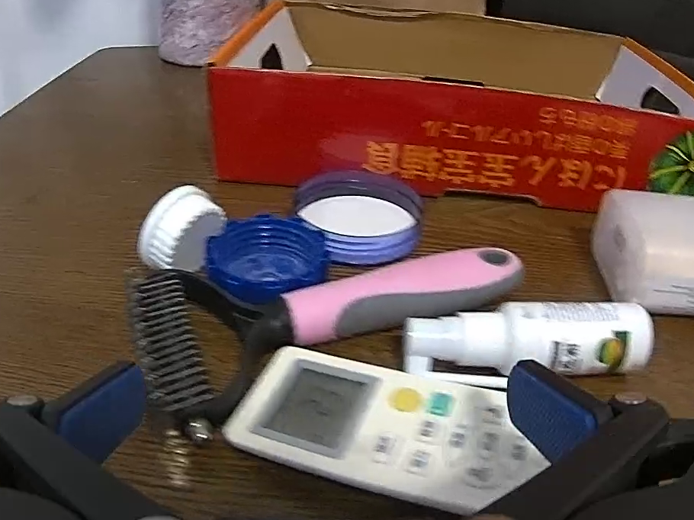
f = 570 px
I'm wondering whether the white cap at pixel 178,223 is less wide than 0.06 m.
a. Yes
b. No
a
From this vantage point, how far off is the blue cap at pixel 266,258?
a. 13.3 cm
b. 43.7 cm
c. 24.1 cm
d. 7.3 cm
c
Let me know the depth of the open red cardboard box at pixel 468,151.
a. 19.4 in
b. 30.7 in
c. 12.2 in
c
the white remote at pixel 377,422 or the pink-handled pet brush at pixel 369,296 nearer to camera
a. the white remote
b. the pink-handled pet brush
a
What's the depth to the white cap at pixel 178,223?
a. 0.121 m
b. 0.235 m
b
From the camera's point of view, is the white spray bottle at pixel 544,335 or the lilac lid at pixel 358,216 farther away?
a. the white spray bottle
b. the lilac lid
b
